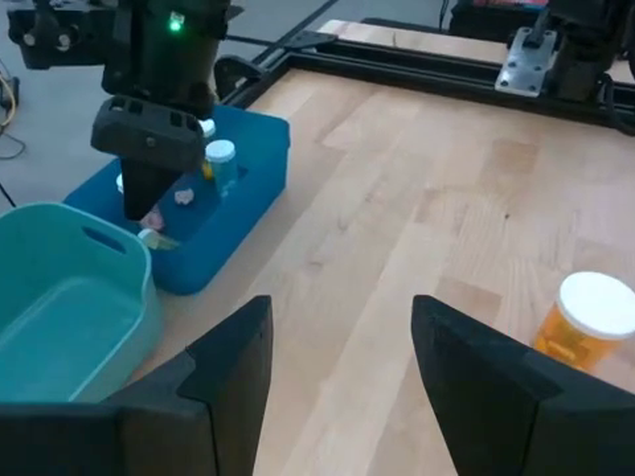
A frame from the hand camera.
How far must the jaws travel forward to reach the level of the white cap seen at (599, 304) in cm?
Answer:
about 12.8 centimetres
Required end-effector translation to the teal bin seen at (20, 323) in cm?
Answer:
left by 23.9 centimetres / down by 12.2 centimetres / forward by 20.0 centimetres
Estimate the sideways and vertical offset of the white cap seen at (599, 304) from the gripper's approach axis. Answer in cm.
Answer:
right by 16.4 centimetres / down by 6.6 centimetres
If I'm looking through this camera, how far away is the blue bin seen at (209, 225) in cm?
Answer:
about 32.9 centimetres
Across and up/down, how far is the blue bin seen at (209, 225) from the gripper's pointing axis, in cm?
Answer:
left by 8.4 centimetres / down by 4.5 centimetres
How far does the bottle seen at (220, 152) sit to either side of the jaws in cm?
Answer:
left by 8.8 centimetres
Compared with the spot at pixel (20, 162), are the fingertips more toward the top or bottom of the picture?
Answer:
bottom
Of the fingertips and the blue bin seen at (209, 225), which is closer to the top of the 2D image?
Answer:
the blue bin seen at (209, 225)
